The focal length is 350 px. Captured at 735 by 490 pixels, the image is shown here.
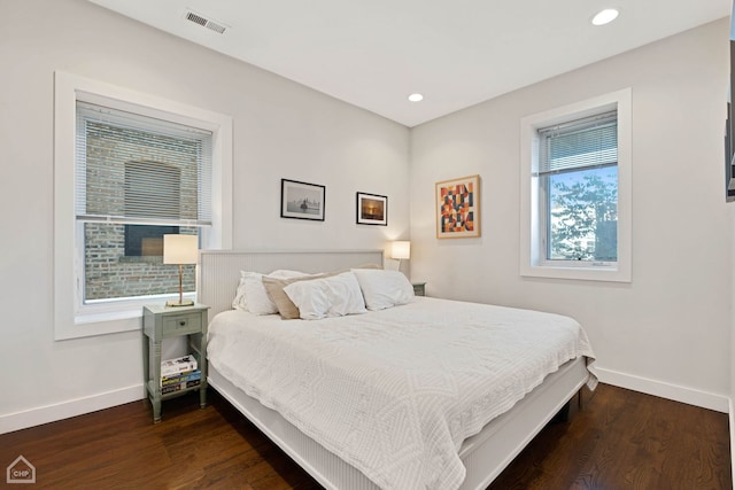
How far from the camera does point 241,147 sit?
3.04 m

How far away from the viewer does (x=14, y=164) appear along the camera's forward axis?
210cm

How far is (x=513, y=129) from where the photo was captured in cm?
357

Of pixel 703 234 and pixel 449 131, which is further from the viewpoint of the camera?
pixel 449 131

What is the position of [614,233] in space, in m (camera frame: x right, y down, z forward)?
(2.18, -0.10, 3.05)

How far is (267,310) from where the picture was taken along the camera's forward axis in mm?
2604

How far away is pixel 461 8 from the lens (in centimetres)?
235

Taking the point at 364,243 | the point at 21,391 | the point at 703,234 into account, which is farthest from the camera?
the point at 364,243

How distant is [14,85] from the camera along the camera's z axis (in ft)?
6.89

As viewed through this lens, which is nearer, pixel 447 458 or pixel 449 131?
pixel 447 458

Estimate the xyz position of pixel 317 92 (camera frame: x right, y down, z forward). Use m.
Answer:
(-0.52, -1.58, 3.57)

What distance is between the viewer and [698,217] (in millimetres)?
2547

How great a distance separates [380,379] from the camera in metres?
1.39

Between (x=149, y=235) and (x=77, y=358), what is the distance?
3.21 ft

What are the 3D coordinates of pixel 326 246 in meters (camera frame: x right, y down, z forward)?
(-0.43, 0.01, 3.68)

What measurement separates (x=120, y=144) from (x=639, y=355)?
442 centimetres

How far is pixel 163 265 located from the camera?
287cm

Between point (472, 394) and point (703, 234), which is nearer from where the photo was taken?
point (472, 394)

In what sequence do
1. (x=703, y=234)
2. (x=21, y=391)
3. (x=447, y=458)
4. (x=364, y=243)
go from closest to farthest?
(x=447, y=458) → (x=21, y=391) → (x=703, y=234) → (x=364, y=243)

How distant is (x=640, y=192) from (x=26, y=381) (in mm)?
4567

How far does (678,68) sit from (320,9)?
2.73 m

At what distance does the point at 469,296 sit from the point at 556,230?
3.74 ft

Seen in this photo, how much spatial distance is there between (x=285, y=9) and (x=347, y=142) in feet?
5.24
